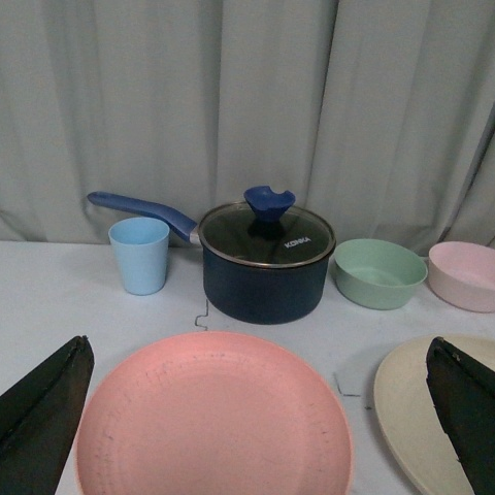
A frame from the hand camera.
| the light blue cup length estimate | 10 cm |
| the light blue cup_width | 6 cm |
| farther from viewpoint the pink plate at x=211, y=413 vs the light blue cup | The light blue cup |
